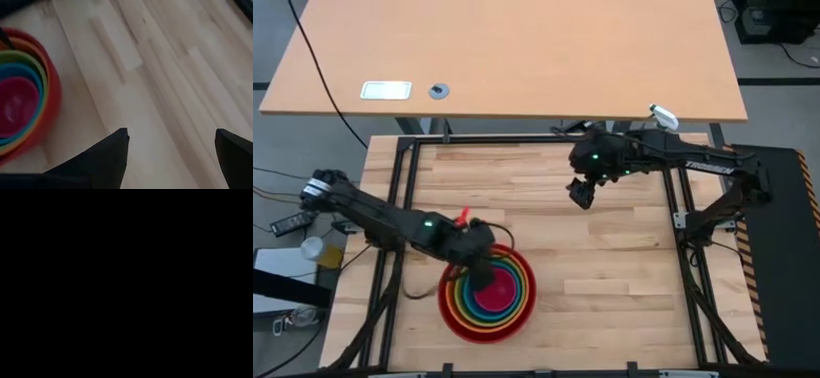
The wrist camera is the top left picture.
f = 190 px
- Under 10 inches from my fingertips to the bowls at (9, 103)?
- No
